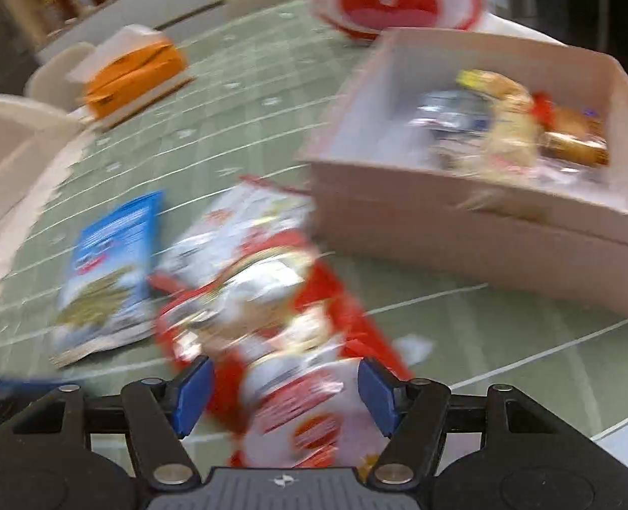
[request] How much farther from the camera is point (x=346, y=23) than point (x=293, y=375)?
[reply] about 24 cm
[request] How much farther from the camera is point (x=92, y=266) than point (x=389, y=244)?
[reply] about 6 cm
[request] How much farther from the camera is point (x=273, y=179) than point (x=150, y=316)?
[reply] about 7 cm
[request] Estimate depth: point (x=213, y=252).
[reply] about 23 cm
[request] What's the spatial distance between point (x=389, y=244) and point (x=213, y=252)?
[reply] about 11 cm
